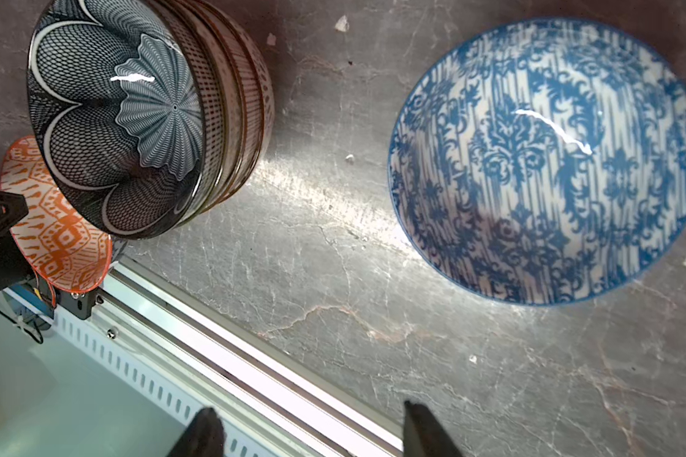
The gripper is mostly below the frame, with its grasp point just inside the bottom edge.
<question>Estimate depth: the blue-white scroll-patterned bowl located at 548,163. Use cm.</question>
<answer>21.4 cm.</answer>
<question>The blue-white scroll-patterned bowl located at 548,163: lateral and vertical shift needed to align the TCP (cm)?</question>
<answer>12.4 cm right; 0.7 cm up.</answer>
